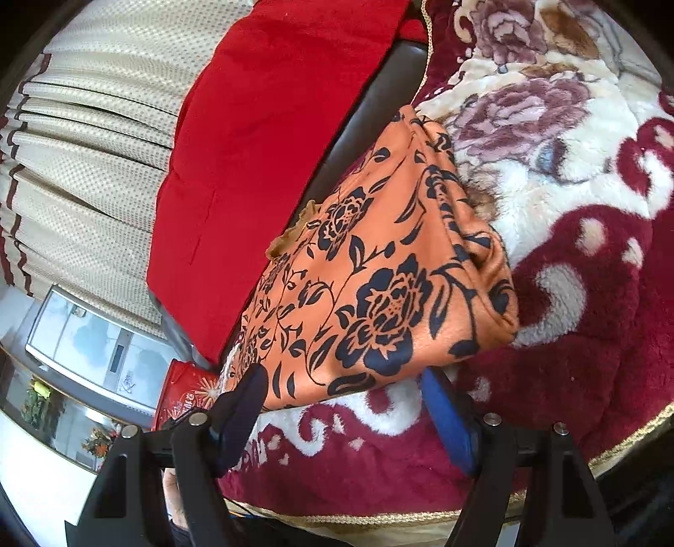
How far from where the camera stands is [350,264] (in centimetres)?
19.0

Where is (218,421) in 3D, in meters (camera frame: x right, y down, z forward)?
(-0.041, 0.042, 0.073)

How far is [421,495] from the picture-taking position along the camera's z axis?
0.12m

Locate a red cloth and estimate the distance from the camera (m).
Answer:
[260,126], 0.478 m

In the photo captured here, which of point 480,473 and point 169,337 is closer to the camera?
point 480,473

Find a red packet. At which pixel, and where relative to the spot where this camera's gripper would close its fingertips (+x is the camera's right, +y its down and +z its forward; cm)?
(181,391), offset (-55.1, 29.4, 60.2)

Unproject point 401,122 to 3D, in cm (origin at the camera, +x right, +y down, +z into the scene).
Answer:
(5.8, -16.8, 20.7)

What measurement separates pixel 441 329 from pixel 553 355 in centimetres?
5.9

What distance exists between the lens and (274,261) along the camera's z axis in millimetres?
431

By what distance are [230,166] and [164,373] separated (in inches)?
53.54

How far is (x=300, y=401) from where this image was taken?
192 millimetres

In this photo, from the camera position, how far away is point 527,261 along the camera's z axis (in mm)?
108

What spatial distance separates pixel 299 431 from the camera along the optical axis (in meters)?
0.23

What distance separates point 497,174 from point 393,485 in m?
0.22

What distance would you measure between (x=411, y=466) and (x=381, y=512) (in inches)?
1.88

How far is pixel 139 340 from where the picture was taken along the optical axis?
4.158 ft

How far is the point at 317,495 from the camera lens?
0.18 metres

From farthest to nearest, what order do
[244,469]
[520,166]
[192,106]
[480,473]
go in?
[192,106]
[244,469]
[520,166]
[480,473]

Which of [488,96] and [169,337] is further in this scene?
[169,337]
